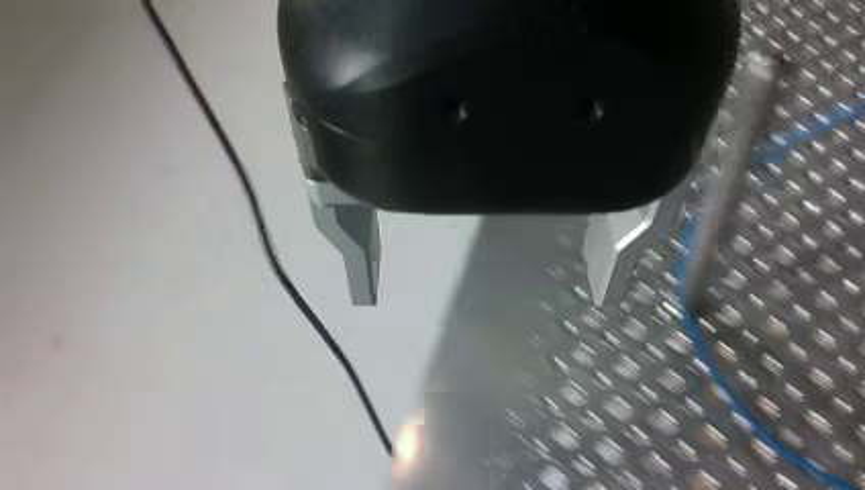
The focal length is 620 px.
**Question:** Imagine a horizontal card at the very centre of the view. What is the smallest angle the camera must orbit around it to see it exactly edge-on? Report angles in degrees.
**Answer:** About 58 degrees.

